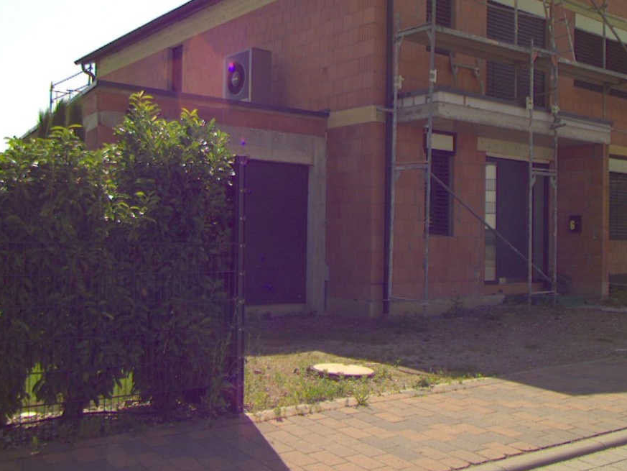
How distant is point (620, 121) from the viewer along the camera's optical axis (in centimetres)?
1642

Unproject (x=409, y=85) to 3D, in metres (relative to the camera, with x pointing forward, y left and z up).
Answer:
(11.92, -1.59, 2.40)

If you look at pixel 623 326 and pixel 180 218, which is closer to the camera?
pixel 180 218

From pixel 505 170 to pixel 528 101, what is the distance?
5.63 ft

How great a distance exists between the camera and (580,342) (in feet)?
30.0

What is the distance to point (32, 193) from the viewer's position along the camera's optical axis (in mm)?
4537

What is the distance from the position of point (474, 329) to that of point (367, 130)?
3.40 m

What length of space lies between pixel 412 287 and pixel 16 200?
8.42 meters

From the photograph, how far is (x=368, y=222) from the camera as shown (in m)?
11.4

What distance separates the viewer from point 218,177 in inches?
213

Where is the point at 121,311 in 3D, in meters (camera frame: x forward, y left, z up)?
(4.90, 1.36, -0.52)

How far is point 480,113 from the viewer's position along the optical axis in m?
11.6

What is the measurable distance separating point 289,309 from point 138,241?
23.5ft

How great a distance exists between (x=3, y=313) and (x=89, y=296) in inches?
22.1

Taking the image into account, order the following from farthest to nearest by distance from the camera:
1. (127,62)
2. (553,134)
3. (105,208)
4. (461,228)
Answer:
(127,62), (553,134), (461,228), (105,208)

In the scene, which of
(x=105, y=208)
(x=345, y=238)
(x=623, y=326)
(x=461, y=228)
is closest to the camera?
(x=105, y=208)

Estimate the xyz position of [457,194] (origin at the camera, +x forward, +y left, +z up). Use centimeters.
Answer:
(1284, -253, 70)

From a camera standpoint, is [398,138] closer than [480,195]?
Yes

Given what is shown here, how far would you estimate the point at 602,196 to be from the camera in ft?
53.1

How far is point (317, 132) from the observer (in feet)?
39.7

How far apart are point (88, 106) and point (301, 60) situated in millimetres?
4345

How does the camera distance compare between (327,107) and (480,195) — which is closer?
(327,107)

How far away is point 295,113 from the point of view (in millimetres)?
11796
